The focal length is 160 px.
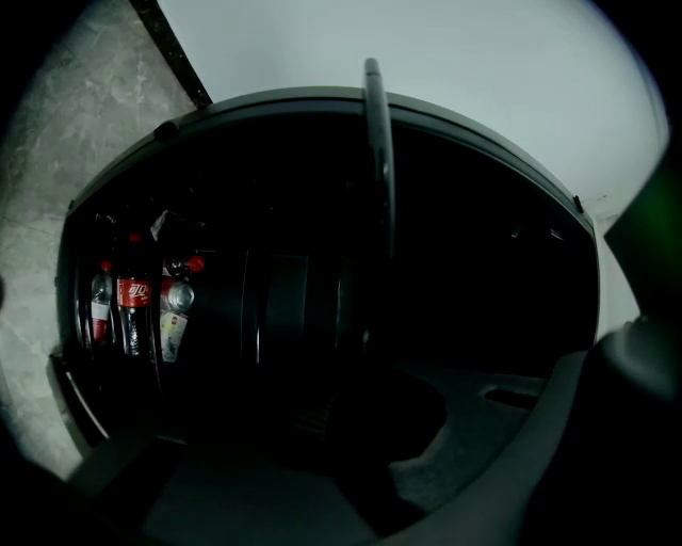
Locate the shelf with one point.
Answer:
(375, 161)

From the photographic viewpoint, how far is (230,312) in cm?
32.1

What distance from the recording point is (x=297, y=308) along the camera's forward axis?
0.335 meters

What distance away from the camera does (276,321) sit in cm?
33.2

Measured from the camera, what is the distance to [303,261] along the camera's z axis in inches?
13.28

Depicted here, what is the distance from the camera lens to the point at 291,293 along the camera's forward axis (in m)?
0.336

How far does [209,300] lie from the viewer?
1.045ft

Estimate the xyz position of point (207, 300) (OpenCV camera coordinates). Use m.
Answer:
(-0.318, 0.068, 0.318)

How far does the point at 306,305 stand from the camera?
0.336 metres

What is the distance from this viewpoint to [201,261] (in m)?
0.234
